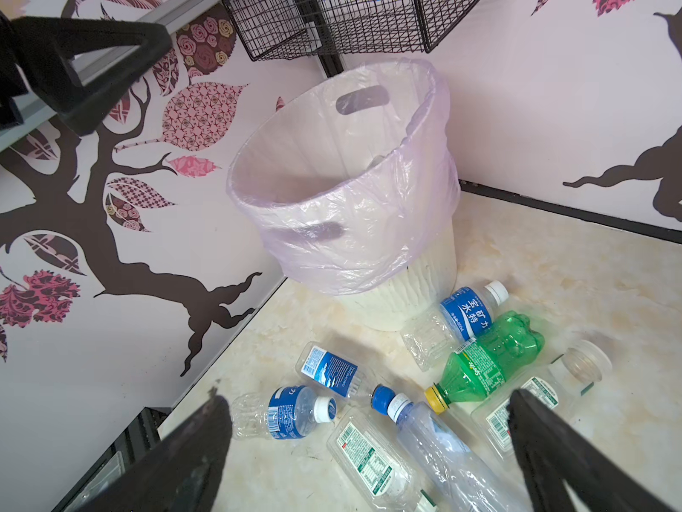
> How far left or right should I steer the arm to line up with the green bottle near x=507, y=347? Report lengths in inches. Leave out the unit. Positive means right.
6.8
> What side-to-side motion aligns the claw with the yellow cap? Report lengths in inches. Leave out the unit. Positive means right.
3.5
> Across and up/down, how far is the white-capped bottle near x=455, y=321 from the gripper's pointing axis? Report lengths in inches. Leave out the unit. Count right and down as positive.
(4.9, 7.0)
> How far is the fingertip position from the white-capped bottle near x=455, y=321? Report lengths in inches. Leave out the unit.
12.8
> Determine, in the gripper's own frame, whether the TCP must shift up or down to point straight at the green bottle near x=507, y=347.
down
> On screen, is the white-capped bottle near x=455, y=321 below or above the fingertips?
above
